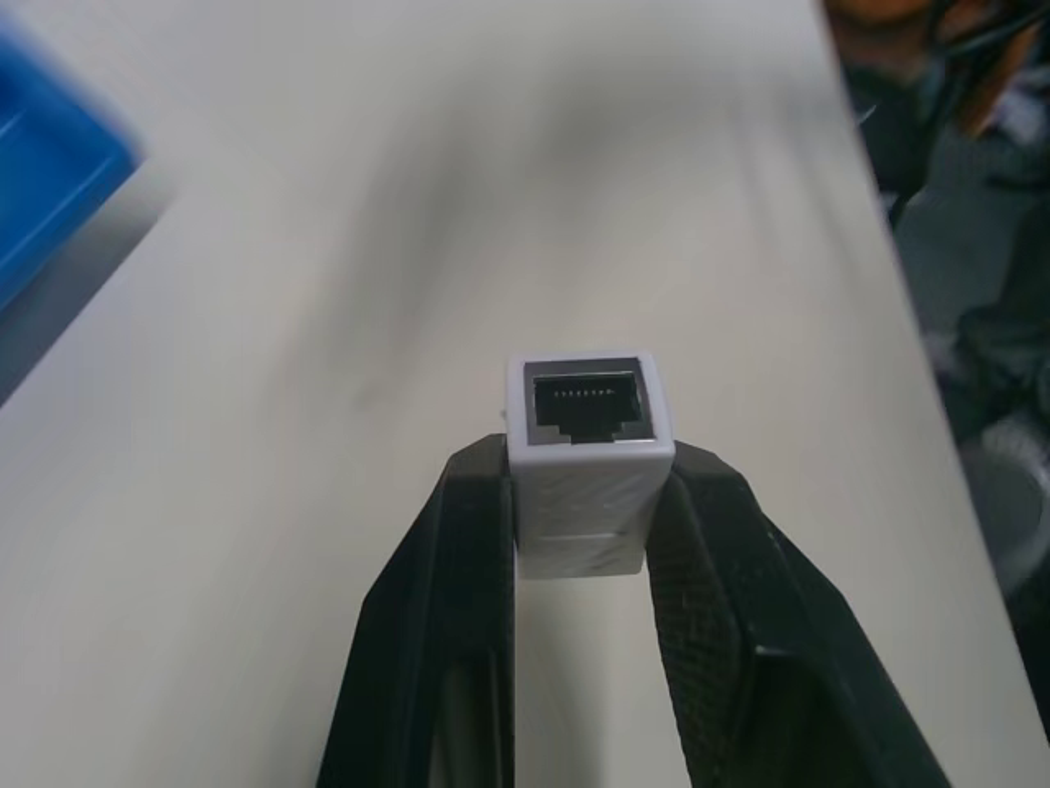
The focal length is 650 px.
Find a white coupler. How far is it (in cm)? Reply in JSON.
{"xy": [589, 476], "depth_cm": 8.2}
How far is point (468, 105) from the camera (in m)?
0.243
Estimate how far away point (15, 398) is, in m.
0.155
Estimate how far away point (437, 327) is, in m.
0.180
